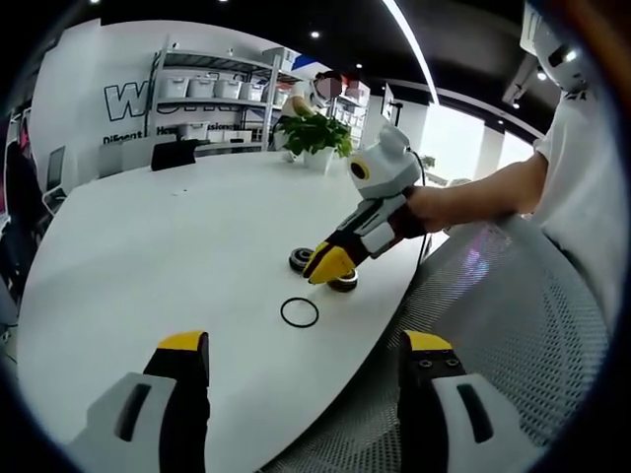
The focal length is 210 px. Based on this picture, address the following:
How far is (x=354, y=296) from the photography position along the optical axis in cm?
26.7

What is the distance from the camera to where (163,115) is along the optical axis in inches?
67.14

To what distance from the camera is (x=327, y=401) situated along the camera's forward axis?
0.461 ft

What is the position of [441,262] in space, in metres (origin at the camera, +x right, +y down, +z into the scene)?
(0.235, 0.042, 0.323)

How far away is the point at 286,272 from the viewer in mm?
289

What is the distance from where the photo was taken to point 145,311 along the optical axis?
174 mm

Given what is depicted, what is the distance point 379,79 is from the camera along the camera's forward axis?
13.131ft

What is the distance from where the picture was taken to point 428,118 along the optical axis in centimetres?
436.5

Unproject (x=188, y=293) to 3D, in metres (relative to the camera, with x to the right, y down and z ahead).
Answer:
(-0.150, 0.066, 0.218)

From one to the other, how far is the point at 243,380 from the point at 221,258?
0.187 meters

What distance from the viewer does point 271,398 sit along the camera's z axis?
0.136 meters

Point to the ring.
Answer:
(299, 311)

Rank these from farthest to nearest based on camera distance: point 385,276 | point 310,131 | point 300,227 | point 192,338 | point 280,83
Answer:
1. point 280,83
2. point 310,131
3. point 300,227
4. point 385,276
5. point 192,338

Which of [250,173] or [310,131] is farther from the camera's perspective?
[310,131]

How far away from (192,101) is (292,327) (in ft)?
7.770

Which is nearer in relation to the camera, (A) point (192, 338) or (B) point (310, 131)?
(A) point (192, 338)

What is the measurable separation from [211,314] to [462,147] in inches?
244.11

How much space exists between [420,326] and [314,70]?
4.504m
